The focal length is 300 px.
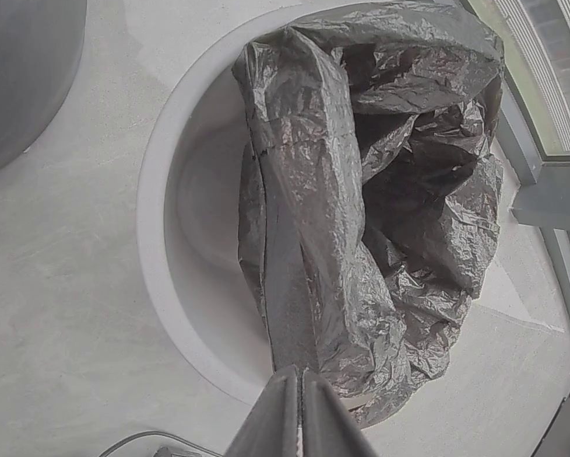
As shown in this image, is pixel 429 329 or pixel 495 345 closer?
pixel 429 329

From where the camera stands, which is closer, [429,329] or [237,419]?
[429,329]

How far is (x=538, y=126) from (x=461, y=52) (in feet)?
2.145

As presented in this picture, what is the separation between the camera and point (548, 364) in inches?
37.42

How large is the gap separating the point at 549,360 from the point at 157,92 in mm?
1574

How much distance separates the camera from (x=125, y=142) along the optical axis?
12.05 inches

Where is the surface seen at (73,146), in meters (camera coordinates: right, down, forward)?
(-0.231, -0.087, 0.285)

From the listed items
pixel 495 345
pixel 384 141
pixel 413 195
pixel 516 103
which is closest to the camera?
pixel 384 141

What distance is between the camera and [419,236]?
21.2 centimetres

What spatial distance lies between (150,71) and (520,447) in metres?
1.989

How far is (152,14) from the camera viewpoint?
0.289m

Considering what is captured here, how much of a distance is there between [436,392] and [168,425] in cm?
57.2

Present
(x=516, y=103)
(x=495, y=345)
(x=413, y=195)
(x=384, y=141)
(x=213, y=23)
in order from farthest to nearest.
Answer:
(x=495, y=345), (x=516, y=103), (x=213, y=23), (x=413, y=195), (x=384, y=141)

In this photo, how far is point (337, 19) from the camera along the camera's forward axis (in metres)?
0.099

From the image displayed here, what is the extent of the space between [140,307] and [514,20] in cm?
73.8

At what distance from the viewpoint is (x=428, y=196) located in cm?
21.4

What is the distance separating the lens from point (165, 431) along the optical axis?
368 millimetres

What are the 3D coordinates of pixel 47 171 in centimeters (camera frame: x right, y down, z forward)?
(-25.9, -6.0, 27.7)

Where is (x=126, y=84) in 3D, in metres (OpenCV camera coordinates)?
(-0.177, -0.158, 0.295)

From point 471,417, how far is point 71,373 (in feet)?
3.190

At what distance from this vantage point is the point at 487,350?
0.668m

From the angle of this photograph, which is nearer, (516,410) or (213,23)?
(213,23)

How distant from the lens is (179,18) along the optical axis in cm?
30.2
